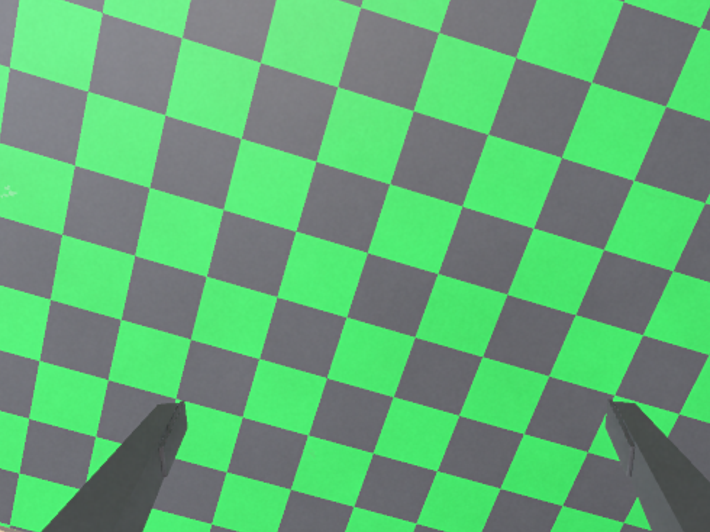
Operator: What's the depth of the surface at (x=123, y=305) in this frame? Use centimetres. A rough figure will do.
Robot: 21
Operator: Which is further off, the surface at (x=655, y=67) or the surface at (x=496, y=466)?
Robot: surface at (x=496, y=466)
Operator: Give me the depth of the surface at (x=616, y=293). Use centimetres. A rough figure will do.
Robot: 20
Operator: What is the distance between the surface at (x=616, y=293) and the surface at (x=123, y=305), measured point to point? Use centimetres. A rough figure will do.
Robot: 13
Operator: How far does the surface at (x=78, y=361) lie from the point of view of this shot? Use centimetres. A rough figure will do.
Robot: 22
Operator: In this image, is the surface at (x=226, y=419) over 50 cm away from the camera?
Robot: No.
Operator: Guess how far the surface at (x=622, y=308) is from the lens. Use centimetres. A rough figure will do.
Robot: 20
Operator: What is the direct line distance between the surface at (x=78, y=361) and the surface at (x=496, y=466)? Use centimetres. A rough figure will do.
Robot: 12
